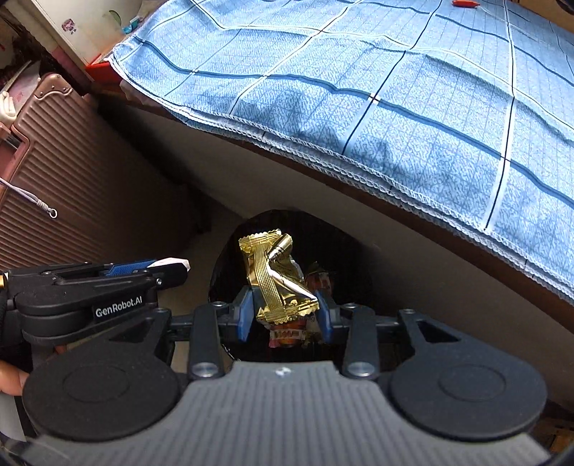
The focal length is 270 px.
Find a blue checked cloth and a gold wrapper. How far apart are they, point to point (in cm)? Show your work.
Blue checked cloth: at (441, 109), depth ≈ 16.4 cm
Gold wrapper: at (286, 304), depth ≈ 12.9 cm
Gap across the image ≈ 17.6 cm
Depth gap = 16.4 - 12.9 = 3.5 cm
Total distance = √(gap across the image² + depth gap²) = √(17.6² + 3.5²) = 17.9 cm
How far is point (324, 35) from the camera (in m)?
0.24
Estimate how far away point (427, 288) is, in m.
0.38
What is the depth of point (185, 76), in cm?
26.8
